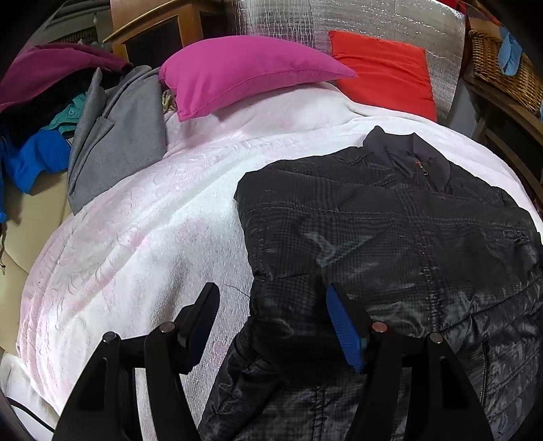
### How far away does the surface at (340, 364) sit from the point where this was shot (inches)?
4.2 inches

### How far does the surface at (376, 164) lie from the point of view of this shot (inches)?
9.5 inches

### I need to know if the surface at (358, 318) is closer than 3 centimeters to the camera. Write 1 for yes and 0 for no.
0

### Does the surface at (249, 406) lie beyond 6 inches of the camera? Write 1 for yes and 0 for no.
0

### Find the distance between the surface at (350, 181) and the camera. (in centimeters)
22.8 centimeters

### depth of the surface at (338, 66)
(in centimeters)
32.9 centimeters

